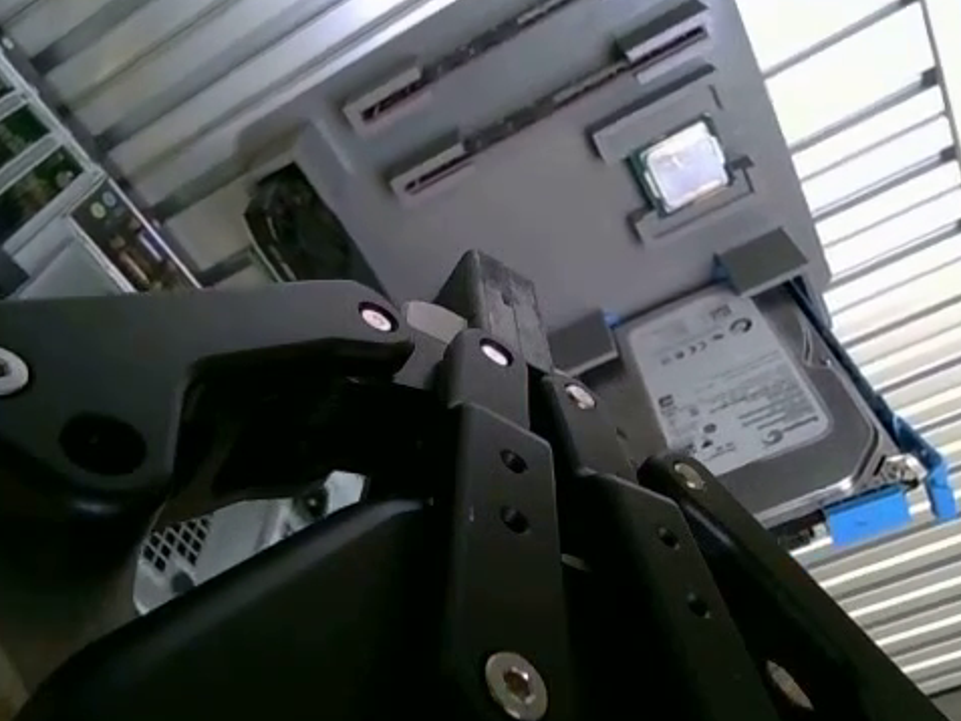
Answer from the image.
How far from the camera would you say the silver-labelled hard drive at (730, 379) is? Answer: The estimated depth of the silver-labelled hard drive at (730, 379) from the camera is 33.0 cm.
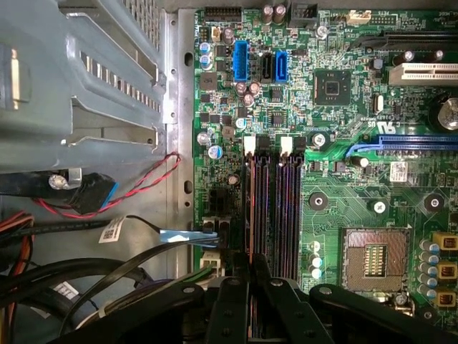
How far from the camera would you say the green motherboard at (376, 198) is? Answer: The estimated depth of the green motherboard at (376, 198) from the camera is 18.2 cm.
